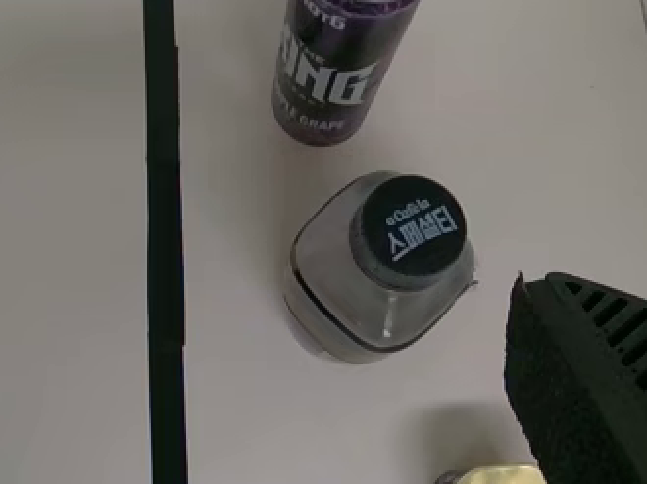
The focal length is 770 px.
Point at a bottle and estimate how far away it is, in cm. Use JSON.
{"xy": [383, 261], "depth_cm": 26.8}
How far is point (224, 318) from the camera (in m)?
0.422
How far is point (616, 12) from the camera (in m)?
0.500
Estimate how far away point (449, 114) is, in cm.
46.8
